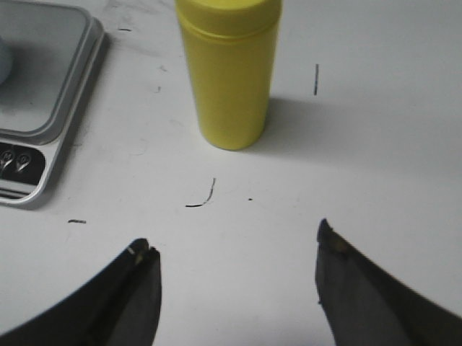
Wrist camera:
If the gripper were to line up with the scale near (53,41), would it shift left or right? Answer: left
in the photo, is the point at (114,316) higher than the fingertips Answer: no
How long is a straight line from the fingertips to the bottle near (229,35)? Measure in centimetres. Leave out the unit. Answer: 13.3
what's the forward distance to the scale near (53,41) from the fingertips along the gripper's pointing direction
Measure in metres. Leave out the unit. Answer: 0.248
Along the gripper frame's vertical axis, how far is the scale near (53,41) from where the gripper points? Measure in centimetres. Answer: up 6.1
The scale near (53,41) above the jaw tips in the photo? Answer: yes
